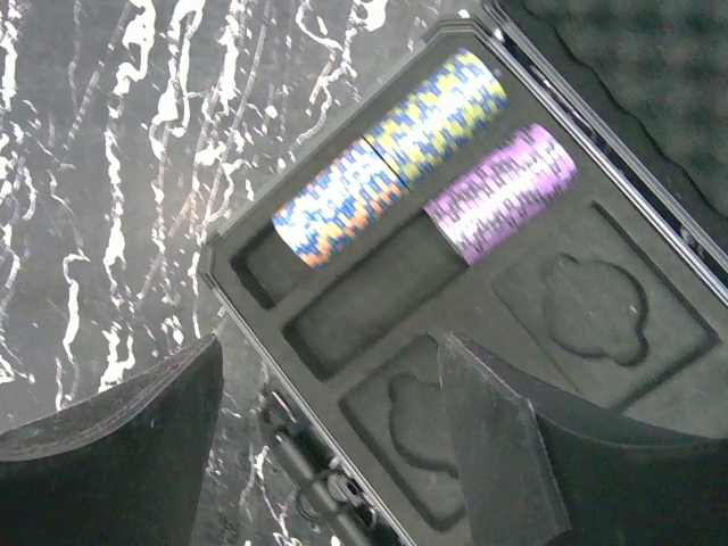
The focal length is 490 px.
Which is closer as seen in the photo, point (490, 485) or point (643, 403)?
point (490, 485)

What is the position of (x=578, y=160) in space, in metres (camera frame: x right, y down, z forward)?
(0.106, -0.056, 0.251)

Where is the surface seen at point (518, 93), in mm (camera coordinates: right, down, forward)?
(78, -91, 255)

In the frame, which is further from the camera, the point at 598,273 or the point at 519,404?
the point at 598,273

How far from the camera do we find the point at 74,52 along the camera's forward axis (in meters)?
0.361

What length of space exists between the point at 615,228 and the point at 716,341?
0.071 metres

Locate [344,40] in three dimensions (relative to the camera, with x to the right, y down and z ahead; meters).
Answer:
(-0.013, -0.152, 0.323)

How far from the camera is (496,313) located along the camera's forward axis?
10.19 inches

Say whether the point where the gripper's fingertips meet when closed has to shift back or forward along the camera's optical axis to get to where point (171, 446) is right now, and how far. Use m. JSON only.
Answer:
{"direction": "back", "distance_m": 0.047}

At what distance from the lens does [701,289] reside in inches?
9.52

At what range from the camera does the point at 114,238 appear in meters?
0.360

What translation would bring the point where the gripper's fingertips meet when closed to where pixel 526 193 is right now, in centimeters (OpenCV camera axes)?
(8.7, -5.8, 9.2)

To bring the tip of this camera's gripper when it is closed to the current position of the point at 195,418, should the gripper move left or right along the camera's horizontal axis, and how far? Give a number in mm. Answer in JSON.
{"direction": "left", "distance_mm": 32}

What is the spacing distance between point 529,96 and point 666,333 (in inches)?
5.46

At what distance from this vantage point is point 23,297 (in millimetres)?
378

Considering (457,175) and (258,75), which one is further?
(258,75)

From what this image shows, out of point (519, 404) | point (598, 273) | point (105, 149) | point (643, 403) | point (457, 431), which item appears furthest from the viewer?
point (105, 149)

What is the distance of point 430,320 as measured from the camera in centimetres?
26.5

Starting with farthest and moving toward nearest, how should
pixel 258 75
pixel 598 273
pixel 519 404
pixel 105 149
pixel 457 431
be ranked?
pixel 105 149 > pixel 258 75 > pixel 598 273 > pixel 457 431 > pixel 519 404

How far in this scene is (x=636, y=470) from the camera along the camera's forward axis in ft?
0.176

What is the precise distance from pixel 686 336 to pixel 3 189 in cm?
47.7

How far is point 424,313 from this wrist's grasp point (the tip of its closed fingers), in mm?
124

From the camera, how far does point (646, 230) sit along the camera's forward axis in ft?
0.807

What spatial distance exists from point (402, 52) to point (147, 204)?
20.8 centimetres

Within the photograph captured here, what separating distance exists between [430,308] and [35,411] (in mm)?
334

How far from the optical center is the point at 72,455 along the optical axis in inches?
2.49

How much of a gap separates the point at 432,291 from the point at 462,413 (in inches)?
6.42
